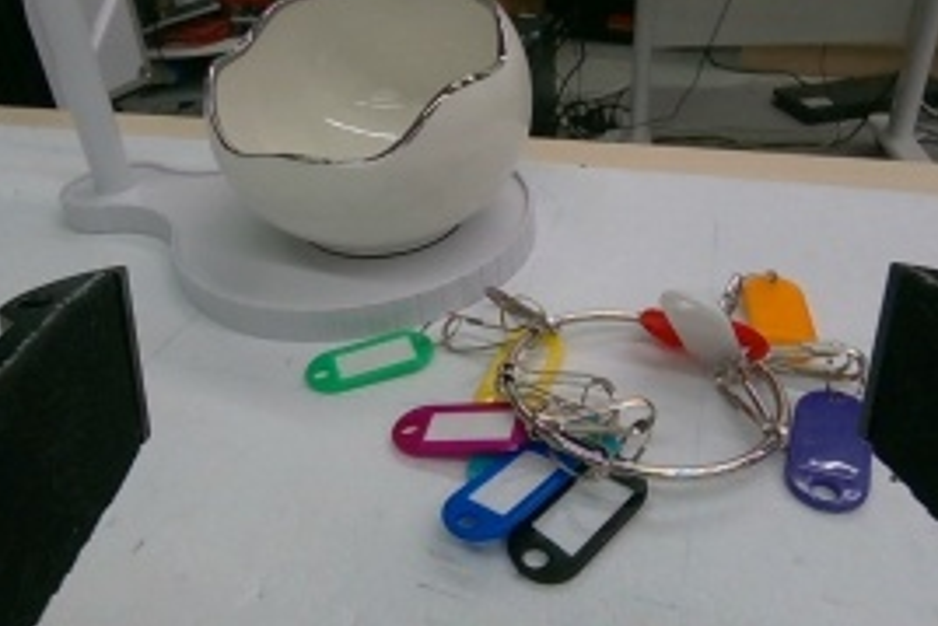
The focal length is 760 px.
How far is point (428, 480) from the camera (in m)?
0.23
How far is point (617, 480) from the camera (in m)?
0.22
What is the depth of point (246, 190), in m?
0.29
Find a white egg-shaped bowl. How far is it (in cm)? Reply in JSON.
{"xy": [372, 92], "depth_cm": 36.2}
